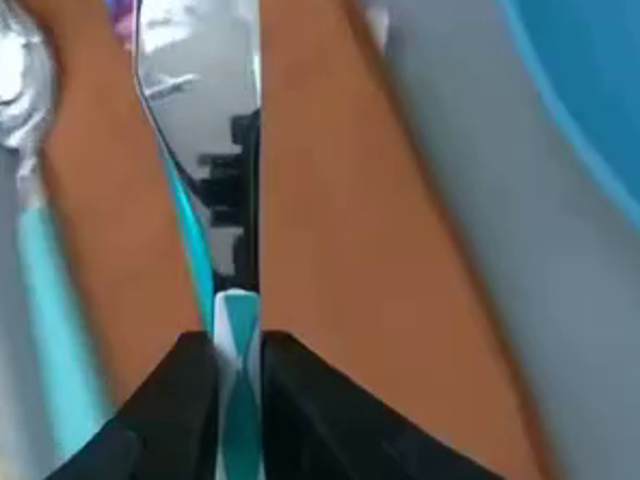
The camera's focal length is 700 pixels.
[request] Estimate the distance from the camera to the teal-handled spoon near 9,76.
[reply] Around 25.5 centimeters.
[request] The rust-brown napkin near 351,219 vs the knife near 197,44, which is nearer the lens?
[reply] The knife.
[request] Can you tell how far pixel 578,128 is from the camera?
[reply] Around 15.4 centimeters.
